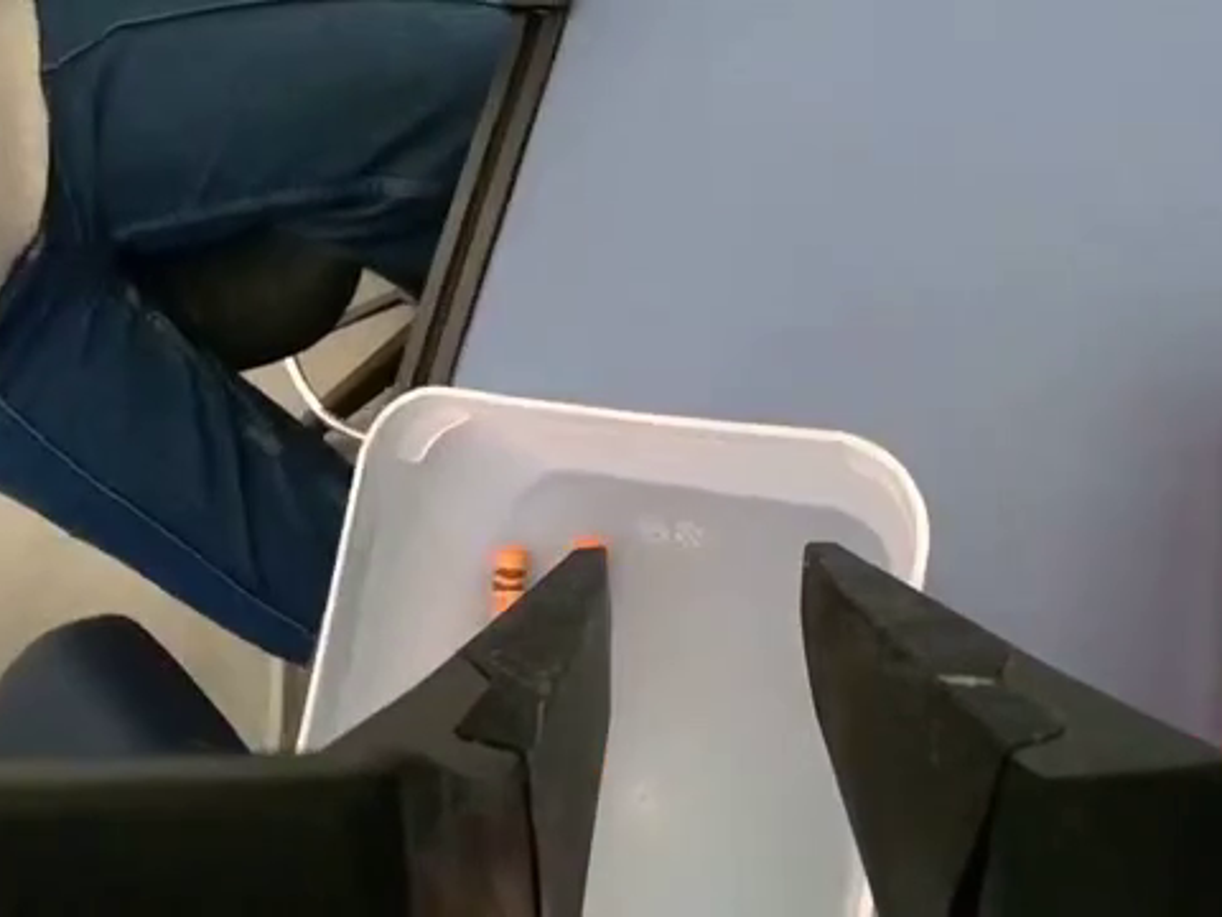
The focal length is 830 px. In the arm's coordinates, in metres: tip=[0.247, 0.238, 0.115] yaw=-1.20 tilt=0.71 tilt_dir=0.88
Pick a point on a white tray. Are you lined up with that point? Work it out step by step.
White tray: at (655, 510)
Spot straight below the gripper: (837, 627)
Gap right in the image ≈ -0.047 m
Gap up in the image ≈ 0.032 m
Image right, in the arm's axes = (cos(yaw), sin(yaw)) = (cos(-1.20), sin(-1.20)) = (0.362, -0.932)
Image up, in the arm's axes = (-sin(yaw), cos(yaw)) = (0.932, 0.362)
Move = gap right · image right + gap up · image up = -0.047 · (0.362, -0.932) + 0.032 · (0.932, 0.362) = (0.013, 0.055) m
Goal = tip + move = (0.247, 0.238) + (0.013, 0.055) = (0.260, 0.293) m
Distance to move = √(0.013² + 0.055²) = 0.057 m
Lined up (within 0.02 m)? 0.057 ≥ 0.02, so no
